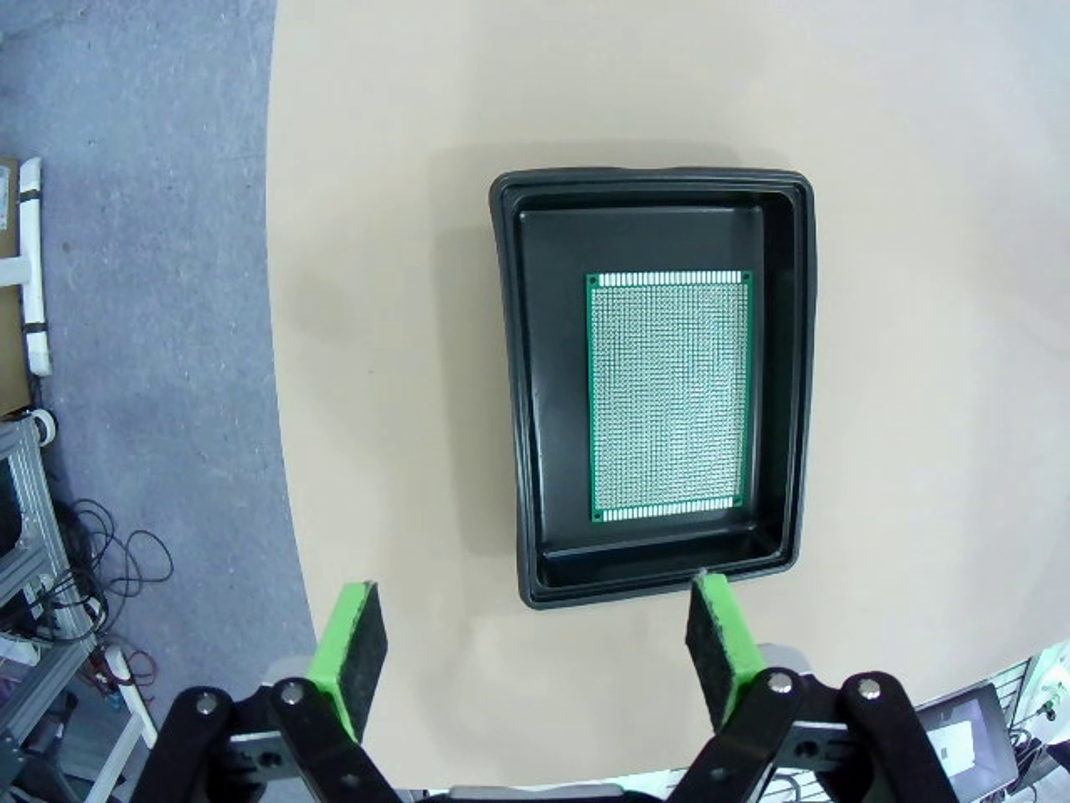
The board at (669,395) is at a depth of 28.2 cm.
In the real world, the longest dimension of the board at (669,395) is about 12.0 cm.
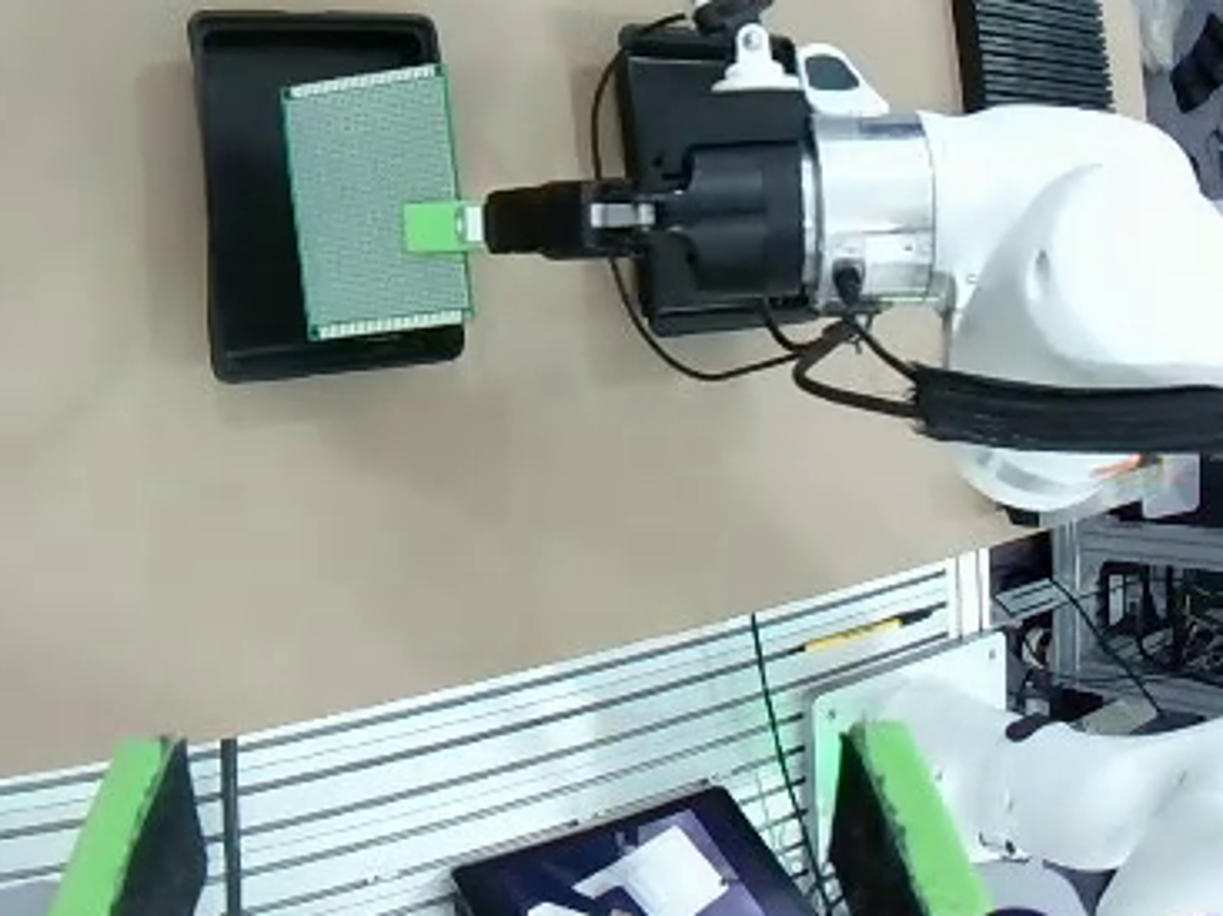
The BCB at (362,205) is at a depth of 55.5 cm.
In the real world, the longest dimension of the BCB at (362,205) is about 12.1 cm.
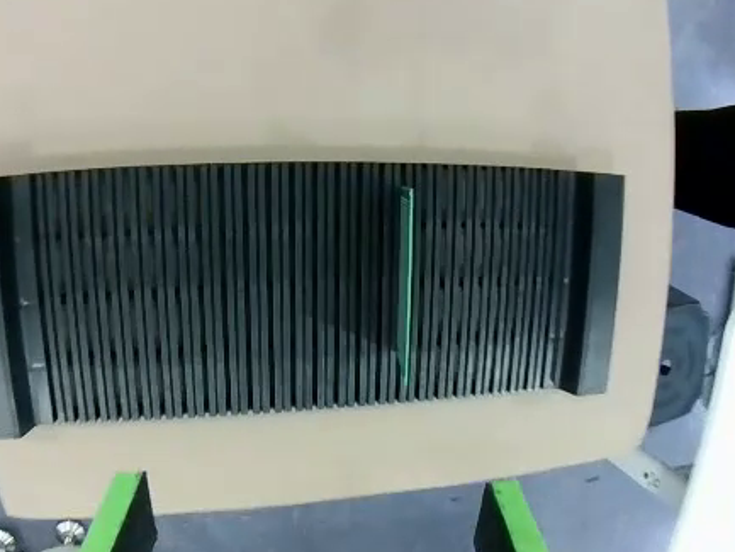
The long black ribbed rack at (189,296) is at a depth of 40.9 cm.
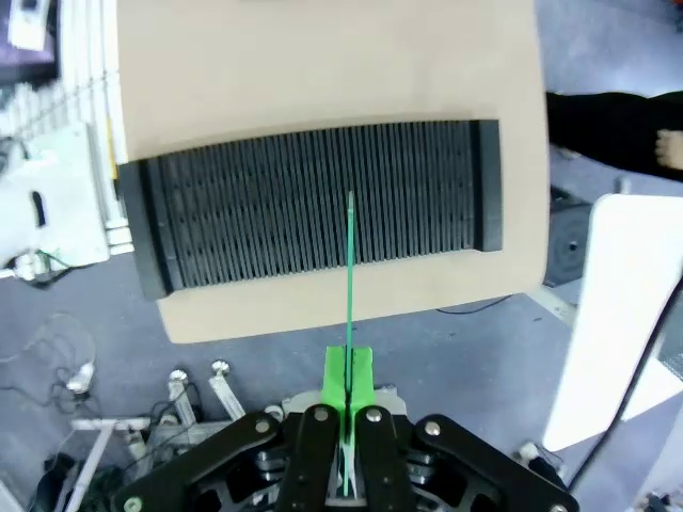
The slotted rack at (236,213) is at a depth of 46.0 cm.
